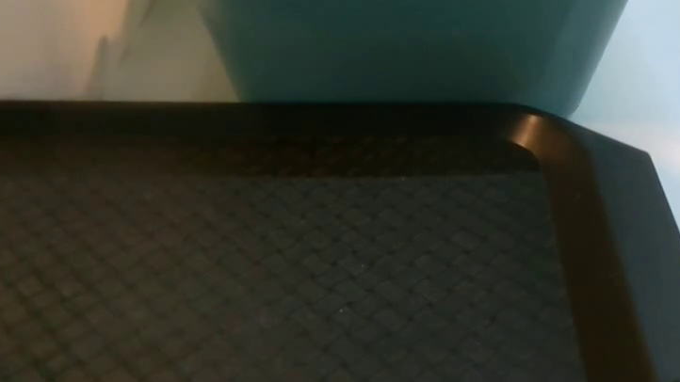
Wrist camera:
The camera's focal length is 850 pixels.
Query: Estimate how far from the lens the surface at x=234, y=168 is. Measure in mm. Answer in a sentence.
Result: It's roughly 365 millimeters from the lens.
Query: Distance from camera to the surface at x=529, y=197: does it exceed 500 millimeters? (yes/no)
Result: no
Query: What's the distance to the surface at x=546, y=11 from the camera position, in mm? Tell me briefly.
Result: About 349 millimeters.
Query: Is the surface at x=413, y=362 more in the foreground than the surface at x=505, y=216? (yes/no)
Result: yes
